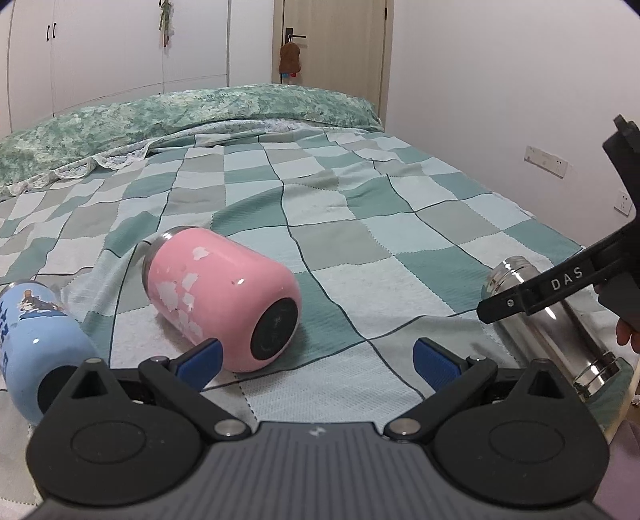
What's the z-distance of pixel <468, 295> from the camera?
about 27.7 centimetres
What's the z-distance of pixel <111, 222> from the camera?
about 38.1 centimetres
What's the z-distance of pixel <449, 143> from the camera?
about 169.7 centimetres
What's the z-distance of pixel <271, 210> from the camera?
about 41.3 centimetres
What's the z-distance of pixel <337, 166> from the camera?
about 58.8 centimetres
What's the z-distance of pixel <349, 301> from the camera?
about 26.5 centimetres
